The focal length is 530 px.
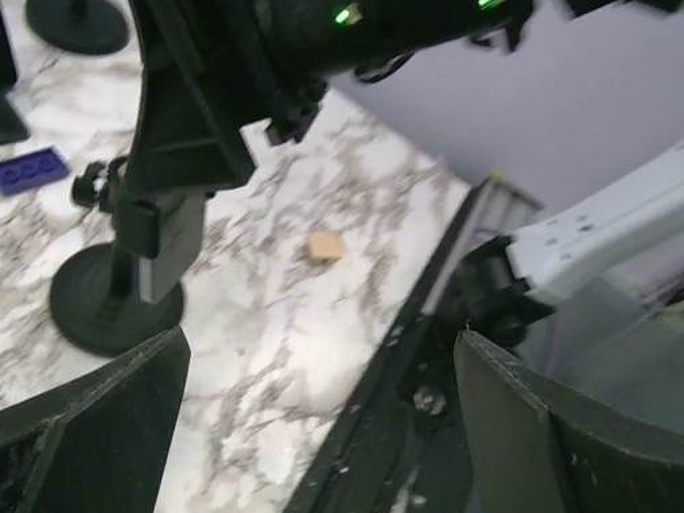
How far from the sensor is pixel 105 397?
0.098 meters

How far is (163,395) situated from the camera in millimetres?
130

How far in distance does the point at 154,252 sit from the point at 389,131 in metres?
0.516

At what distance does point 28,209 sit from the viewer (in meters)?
0.483

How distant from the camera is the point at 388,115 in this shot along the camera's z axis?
2.583 ft

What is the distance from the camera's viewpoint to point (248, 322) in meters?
0.505

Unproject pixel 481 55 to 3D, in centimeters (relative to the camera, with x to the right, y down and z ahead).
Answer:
(17.7, -25.5, 67.8)

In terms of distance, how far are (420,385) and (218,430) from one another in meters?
0.207

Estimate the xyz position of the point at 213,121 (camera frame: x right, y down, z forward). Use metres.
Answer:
(-0.055, -0.058, 0.228)

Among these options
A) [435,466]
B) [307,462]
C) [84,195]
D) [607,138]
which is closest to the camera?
[84,195]

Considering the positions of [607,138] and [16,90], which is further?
[607,138]

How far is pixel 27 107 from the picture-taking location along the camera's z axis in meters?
0.545

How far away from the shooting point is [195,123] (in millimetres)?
245

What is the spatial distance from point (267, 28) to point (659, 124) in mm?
588

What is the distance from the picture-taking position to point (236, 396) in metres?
0.460

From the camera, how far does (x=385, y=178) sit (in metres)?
0.698

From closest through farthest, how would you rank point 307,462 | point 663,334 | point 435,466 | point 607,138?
point 307,462
point 435,466
point 607,138
point 663,334

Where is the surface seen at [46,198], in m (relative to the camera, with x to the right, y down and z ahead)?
(-0.279, -0.054, 0.497)

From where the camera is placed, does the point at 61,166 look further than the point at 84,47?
No

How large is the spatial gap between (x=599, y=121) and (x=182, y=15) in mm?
607

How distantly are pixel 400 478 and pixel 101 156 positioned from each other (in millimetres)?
436

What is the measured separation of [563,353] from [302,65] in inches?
21.00
